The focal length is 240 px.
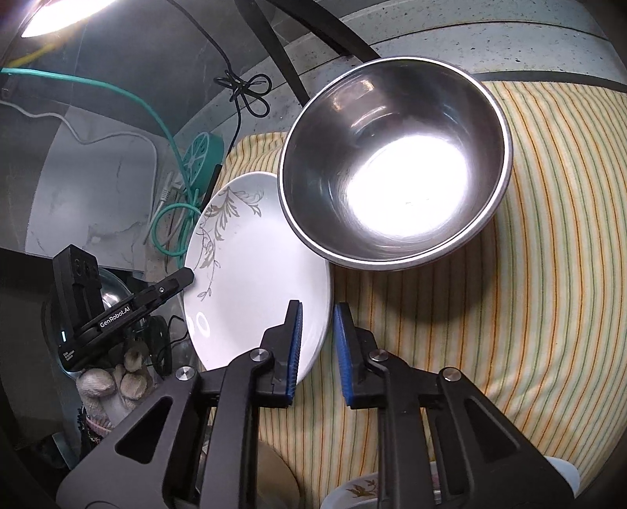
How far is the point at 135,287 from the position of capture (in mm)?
472

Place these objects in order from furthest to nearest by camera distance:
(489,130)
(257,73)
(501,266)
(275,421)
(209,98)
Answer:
(209,98)
(257,73)
(275,421)
(501,266)
(489,130)

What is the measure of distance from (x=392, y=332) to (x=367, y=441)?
0.084 meters

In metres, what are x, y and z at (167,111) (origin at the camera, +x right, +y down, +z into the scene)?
(-0.276, -0.256, 0.331)

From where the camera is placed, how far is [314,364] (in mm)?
154

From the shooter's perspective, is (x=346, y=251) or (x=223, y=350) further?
(x=223, y=350)

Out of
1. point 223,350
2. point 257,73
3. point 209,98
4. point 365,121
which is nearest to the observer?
point 365,121

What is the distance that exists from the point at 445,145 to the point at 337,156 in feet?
0.198

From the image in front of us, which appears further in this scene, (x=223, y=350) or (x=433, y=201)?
(x=223, y=350)

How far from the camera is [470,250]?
0.355 feet

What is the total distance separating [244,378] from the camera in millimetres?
63

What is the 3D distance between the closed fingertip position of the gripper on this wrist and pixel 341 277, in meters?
0.033

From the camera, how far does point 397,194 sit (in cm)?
11.7

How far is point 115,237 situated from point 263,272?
36.4cm

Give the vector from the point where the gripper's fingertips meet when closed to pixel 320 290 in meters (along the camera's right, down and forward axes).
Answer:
(0.002, -0.010, 0.020)

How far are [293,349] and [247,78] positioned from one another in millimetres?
355

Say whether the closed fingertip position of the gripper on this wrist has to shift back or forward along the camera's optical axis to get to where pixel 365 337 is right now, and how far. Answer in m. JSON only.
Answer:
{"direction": "back", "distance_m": 0.038}

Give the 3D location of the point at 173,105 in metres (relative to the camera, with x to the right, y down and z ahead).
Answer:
(-0.256, -0.257, 0.320)

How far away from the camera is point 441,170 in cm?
10.4

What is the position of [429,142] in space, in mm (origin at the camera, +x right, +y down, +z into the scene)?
(60, -56, 108)

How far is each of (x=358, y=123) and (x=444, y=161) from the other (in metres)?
0.053

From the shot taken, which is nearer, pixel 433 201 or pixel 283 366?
pixel 283 366

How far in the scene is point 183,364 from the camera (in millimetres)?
339

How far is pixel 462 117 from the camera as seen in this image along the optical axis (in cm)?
8.5

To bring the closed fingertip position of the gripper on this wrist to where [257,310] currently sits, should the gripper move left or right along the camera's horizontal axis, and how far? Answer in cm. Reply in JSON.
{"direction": "left", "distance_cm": 5.0}

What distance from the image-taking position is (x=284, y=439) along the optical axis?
161 mm
